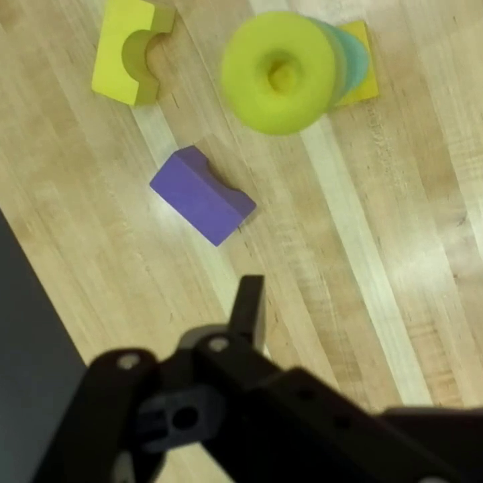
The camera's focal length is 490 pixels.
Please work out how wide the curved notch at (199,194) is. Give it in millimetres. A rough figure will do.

42

